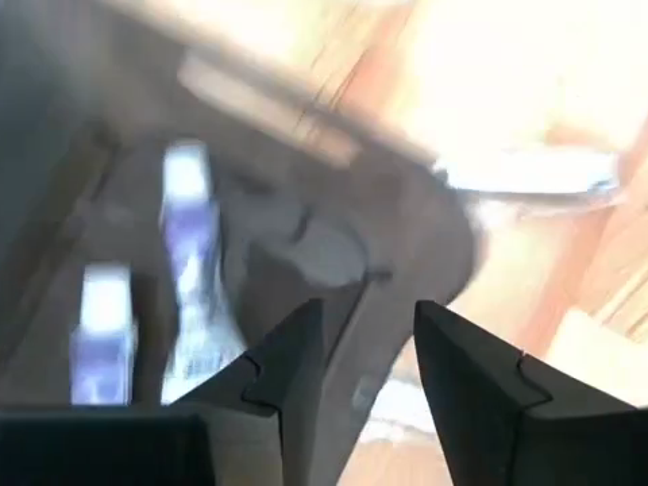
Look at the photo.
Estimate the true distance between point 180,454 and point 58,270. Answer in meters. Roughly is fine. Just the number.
0.17
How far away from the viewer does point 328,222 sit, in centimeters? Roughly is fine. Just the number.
19
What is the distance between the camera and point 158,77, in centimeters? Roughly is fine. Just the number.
18
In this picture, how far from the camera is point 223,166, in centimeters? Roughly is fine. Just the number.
18
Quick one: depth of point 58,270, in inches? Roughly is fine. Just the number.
7
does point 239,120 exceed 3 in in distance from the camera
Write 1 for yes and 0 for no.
1
